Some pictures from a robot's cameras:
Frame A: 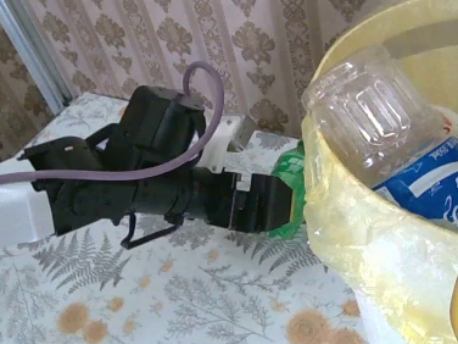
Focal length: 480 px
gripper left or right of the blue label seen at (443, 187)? left
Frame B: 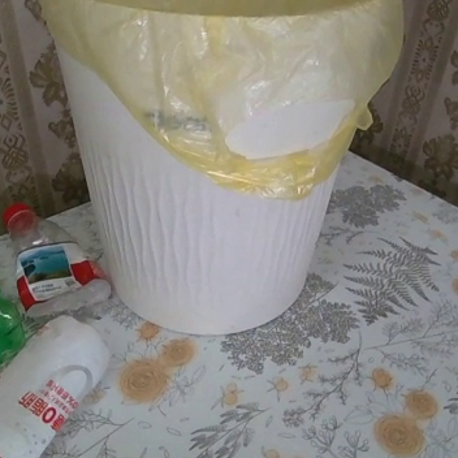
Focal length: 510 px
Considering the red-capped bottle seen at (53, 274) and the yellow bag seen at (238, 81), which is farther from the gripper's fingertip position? the red-capped bottle
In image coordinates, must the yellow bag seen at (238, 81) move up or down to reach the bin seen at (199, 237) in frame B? down
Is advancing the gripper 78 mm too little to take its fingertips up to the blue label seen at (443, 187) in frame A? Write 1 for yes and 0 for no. 1
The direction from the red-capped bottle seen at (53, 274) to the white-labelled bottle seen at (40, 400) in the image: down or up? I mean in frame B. down
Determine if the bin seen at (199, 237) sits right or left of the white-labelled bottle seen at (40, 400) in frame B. right
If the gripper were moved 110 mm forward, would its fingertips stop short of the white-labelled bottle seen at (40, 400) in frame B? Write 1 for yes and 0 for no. 1
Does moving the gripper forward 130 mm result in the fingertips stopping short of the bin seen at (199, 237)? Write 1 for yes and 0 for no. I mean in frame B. 1
